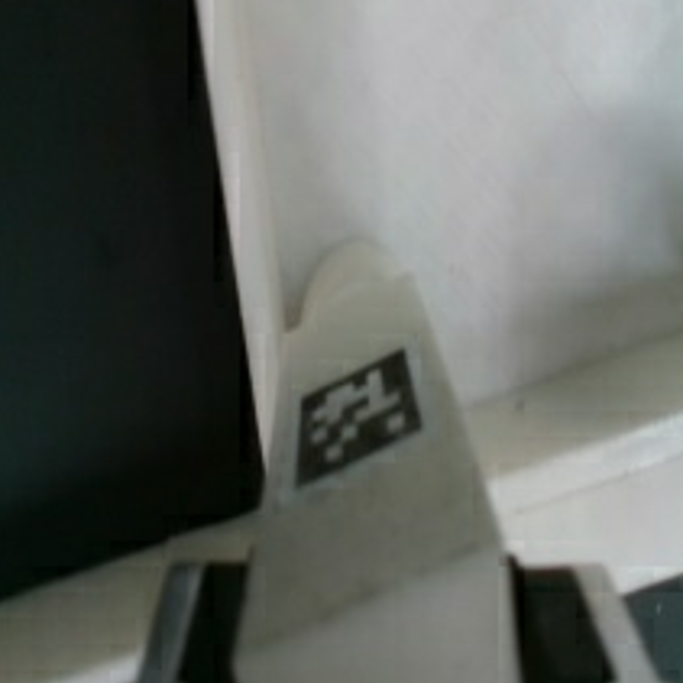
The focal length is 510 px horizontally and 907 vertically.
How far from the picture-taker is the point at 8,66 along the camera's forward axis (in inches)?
5.11

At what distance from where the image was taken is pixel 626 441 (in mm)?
129

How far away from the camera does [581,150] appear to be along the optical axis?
14.1 centimetres

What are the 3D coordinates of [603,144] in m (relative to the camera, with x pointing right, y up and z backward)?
(0.073, 0.031, -0.141)

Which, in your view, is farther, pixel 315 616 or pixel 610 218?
pixel 610 218

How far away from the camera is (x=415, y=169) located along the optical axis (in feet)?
0.457

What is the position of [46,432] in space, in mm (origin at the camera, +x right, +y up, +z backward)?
(-84, -15, -148)

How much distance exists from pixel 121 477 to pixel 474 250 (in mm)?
109

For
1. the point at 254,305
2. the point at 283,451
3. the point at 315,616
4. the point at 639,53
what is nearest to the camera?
the point at 315,616

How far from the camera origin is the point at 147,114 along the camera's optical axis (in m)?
0.134

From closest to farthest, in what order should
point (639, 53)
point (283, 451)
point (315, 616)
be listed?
point (315, 616) < point (283, 451) < point (639, 53)

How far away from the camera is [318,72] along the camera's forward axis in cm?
13.3

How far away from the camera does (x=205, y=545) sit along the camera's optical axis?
15.2 centimetres

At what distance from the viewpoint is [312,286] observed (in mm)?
139

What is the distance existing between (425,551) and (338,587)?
1.1 centimetres

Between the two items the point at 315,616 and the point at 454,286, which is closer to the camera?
the point at 315,616

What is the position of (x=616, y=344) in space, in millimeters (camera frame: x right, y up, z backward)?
(82, -1, -152)

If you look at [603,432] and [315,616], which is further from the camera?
[603,432]

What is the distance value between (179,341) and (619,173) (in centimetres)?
12.7

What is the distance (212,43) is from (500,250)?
84 mm

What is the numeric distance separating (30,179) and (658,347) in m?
0.178

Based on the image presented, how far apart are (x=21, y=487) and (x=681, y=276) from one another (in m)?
0.196

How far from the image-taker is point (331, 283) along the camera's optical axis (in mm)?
131
